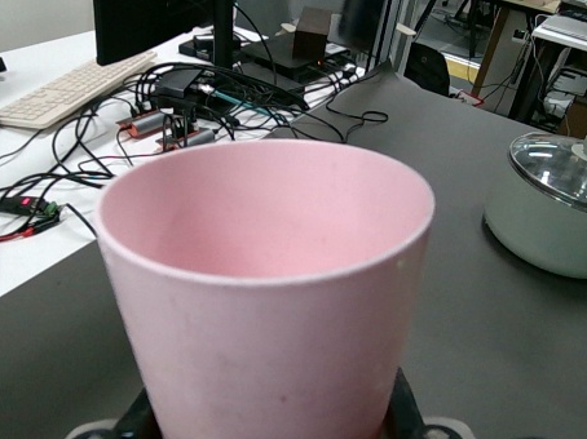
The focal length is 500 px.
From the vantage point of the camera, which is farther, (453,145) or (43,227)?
(453,145)

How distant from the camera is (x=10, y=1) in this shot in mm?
2182

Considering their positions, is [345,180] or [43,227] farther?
[43,227]

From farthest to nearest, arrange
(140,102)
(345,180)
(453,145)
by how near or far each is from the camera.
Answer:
(453,145) → (140,102) → (345,180)

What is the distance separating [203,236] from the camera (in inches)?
5.42

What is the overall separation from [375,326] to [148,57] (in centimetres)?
126.0

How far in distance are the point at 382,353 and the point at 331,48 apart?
1325 mm

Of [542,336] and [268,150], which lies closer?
[268,150]

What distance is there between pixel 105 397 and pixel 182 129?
560 millimetres

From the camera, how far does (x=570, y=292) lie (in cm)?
73.8

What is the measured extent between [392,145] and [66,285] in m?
0.682

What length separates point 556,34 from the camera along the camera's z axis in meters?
2.009

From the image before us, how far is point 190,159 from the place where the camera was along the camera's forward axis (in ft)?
0.427

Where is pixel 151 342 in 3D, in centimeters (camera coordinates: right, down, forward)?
(-2.7, 2.3, 9.5)

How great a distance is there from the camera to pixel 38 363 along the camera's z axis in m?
0.555

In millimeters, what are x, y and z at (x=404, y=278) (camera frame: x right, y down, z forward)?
(20, 11, 90)

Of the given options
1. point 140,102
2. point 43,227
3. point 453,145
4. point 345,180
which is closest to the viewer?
point 345,180

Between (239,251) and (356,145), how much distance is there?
910 mm

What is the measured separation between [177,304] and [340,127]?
1.027 meters

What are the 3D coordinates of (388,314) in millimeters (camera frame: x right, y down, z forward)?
(17, 17, 91)

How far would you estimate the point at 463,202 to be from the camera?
0.902 m

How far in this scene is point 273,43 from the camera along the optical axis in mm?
1295

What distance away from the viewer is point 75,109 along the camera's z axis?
99.6 cm
